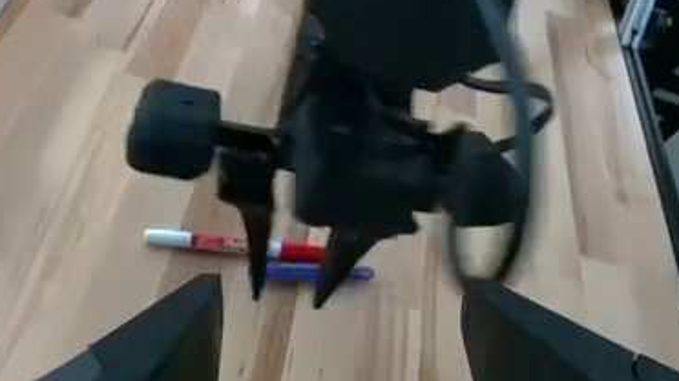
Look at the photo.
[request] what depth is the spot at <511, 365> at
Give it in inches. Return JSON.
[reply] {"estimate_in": 4}
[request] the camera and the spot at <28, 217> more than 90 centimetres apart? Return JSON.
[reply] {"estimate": false}
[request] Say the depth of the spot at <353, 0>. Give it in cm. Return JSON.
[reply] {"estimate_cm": 18}
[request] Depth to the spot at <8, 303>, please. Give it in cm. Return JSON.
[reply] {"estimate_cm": 33}
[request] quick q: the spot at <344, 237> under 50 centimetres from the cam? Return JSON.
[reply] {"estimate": true}
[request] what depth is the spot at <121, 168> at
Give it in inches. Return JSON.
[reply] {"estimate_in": 16}
